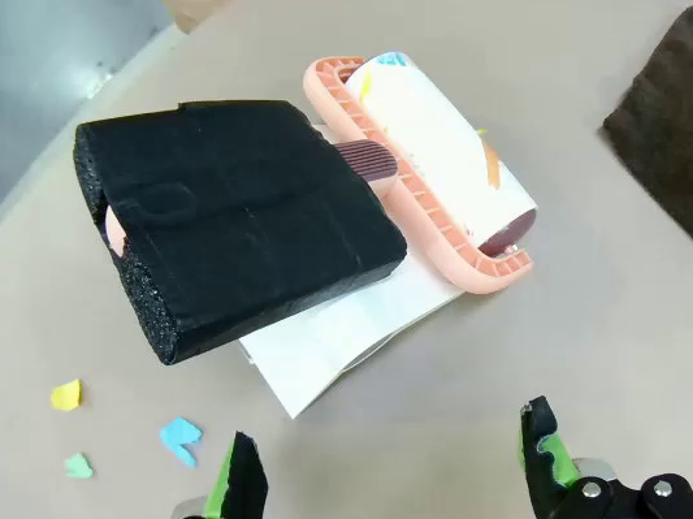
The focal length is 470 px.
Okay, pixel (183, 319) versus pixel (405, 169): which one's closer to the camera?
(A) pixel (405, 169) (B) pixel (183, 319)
B
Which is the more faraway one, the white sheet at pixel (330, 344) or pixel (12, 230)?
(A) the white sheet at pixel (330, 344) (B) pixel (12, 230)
B
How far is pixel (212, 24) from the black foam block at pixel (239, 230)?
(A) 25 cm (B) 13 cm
A
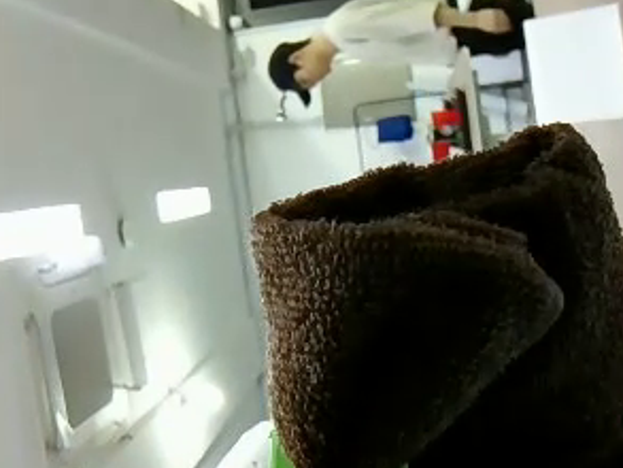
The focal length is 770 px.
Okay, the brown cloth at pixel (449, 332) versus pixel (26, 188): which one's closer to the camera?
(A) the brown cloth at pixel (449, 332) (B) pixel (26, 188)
A
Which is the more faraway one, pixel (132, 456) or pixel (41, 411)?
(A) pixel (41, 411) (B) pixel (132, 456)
B
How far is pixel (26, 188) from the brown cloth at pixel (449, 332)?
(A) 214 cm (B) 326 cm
B
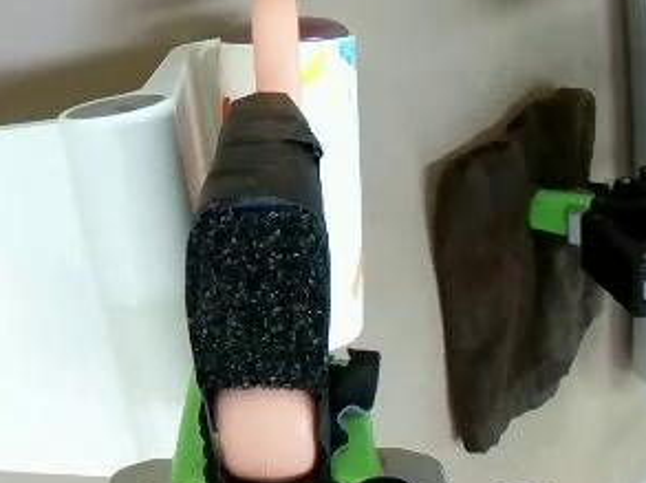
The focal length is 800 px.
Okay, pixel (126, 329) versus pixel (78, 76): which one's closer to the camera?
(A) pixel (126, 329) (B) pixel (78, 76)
A
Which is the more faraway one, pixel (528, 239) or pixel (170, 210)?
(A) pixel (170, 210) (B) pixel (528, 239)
B
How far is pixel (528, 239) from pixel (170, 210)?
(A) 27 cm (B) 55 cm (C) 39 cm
A
